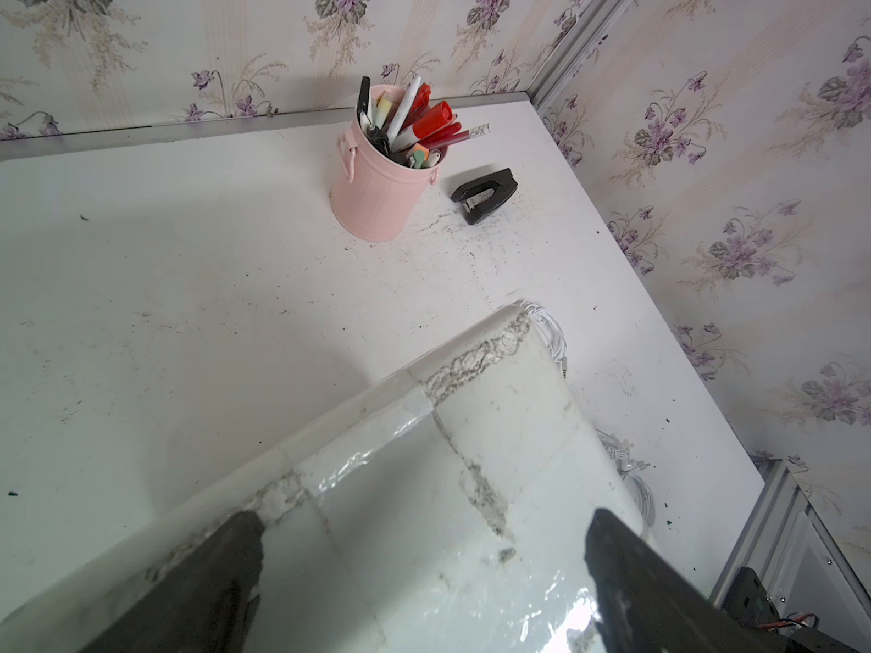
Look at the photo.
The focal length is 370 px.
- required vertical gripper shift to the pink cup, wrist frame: up by 0.029 meters
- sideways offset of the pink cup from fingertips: left by 0.044 meters
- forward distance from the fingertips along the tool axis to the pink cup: 0.308 meters
